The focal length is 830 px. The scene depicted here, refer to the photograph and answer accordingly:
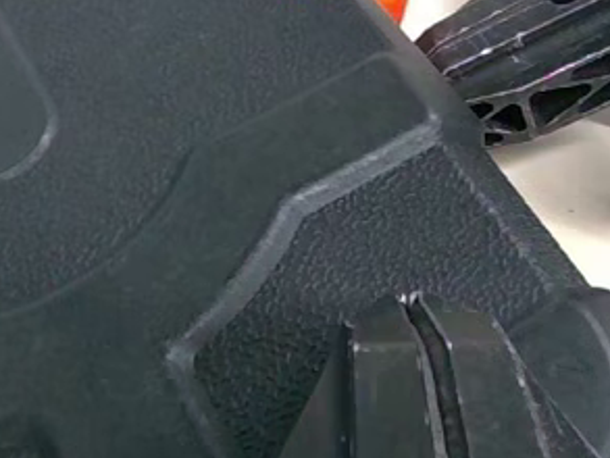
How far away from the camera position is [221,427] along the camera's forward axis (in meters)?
0.097

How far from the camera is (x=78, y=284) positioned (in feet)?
0.361

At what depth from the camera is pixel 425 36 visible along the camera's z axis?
169 mm

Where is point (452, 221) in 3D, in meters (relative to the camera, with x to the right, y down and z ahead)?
(0.020, -0.001, 0.114)

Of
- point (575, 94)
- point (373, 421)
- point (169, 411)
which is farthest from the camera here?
point (575, 94)

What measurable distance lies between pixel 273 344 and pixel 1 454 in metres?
0.035

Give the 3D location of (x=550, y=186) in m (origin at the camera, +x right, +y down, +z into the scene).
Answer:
(0.053, -0.009, 0.175)

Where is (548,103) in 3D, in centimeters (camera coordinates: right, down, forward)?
(4.9, -2.5, 16.6)

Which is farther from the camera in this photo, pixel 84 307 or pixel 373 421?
pixel 84 307

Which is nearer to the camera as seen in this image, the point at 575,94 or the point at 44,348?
the point at 44,348

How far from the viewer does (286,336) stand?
104 mm

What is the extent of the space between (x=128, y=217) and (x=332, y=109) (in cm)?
3.4

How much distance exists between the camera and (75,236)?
114 millimetres

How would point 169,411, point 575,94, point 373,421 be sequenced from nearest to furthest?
1. point 373,421
2. point 169,411
3. point 575,94

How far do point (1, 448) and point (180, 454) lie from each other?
0.022m

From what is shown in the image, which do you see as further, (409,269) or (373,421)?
(409,269)

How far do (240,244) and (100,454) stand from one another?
0.032 m

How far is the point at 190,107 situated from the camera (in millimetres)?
125

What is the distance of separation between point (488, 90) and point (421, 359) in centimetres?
9.2

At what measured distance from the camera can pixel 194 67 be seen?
0.130 m

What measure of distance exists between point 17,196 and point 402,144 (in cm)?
5.5

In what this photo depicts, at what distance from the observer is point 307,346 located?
0.339 feet

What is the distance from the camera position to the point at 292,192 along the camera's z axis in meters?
0.115
